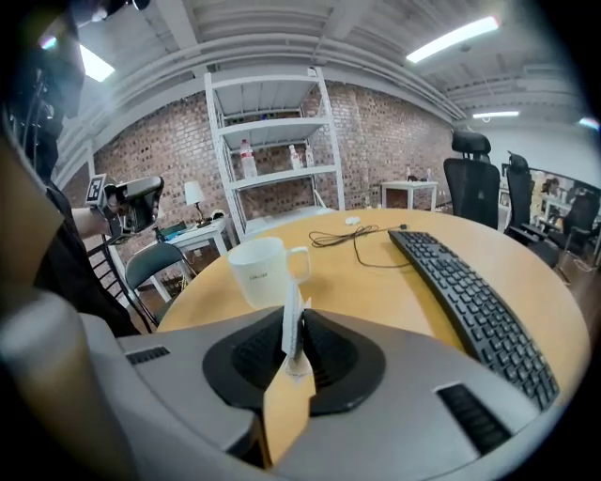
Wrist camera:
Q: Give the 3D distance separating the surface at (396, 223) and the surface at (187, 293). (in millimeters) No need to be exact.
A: 669 mm.
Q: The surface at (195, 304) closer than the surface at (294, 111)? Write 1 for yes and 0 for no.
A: 1
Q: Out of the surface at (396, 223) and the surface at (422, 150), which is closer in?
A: The surface at (396, 223).
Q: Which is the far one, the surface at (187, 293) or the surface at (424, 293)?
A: The surface at (187, 293).
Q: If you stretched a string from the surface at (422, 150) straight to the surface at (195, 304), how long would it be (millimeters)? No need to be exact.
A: 3460 mm.
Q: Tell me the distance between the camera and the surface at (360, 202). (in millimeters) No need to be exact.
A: 1937 mm.
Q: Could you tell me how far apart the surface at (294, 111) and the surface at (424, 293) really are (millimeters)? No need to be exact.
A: 1915 mm.
